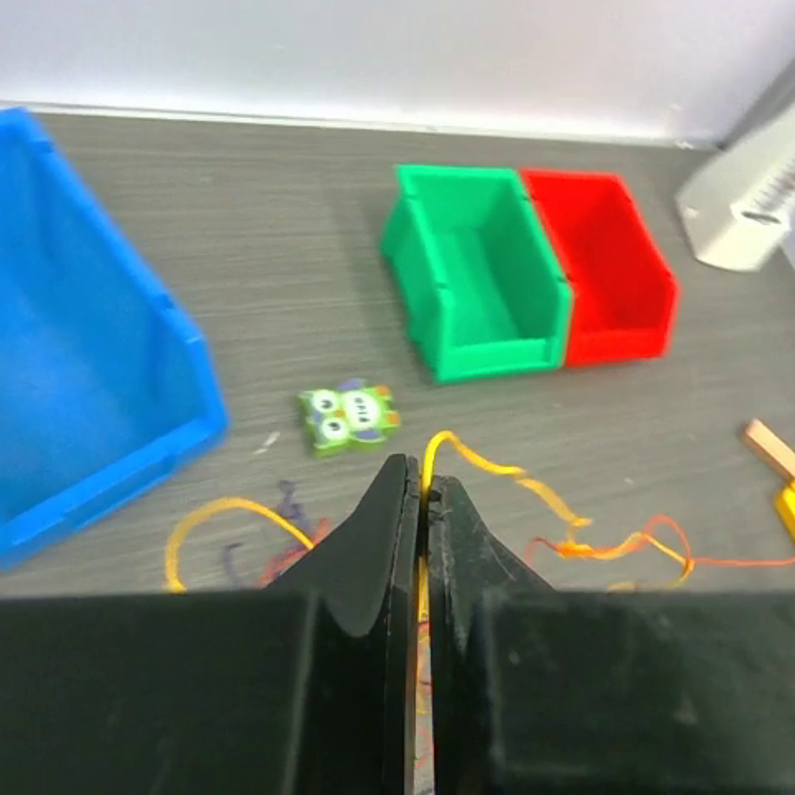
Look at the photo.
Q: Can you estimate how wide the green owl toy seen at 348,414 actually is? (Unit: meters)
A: Approximately 0.067 m.
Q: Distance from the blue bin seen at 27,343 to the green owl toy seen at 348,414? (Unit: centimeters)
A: 23.0 cm or so.
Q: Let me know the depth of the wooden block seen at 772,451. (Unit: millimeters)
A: The depth is 690 mm.
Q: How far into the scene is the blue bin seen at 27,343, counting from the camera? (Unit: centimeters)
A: Around 49.8 cm.
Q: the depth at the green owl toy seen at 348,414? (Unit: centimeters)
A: Close to 54.1 cm.
